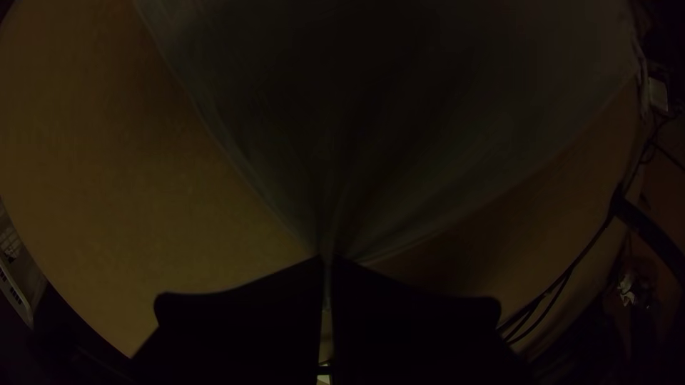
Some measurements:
### What's the difference between how far the surface at (252, 264) is and how far the surface at (332, 21) is from the camera?
A: 7.2 inches
B: 1.6 inches
C: 3.4 inches
B: 1.6 inches

### Depth-wise, the surface at (464, 50) or the surface at (508, 195): which comes first?
A: the surface at (464, 50)
B: the surface at (508, 195)
A: the surface at (464, 50)

### Estimate the true distance between the surface at (508, 195) and the surface at (364, 48).
A: 30.8 inches
B: 8.1 inches
C: 4.2 inches
D: 15.8 inches
C: 4.2 inches

### Taking depth into account, what's the distance between the surface at (501, 36) and the surface at (252, 264)?
A: 14.5 inches
B: 6.1 inches
C: 22.3 inches
D: 9.4 inches
B: 6.1 inches

### From where this photo was taken, how far away is the surface at (530, 133)?
A: 7.5 inches
B: 3.5 inches
C: 1.6 inches
B: 3.5 inches

### Please report the distance between the lens and the surface at (501, 36).
A: 1.5 inches
B: 2.7 inches
C: 4.6 inches
B: 2.7 inches

